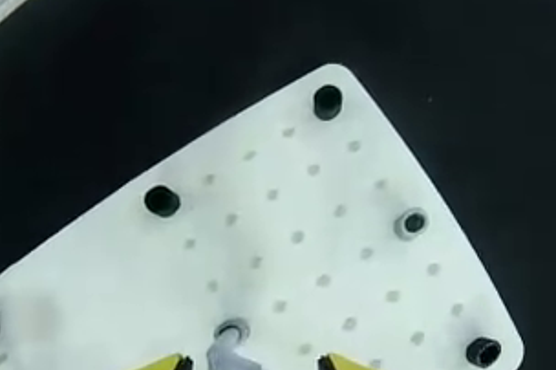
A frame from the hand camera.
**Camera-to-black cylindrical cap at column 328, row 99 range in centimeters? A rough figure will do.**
roughly 15 cm

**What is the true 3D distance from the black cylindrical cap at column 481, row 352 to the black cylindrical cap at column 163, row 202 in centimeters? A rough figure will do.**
roughly 14 cm

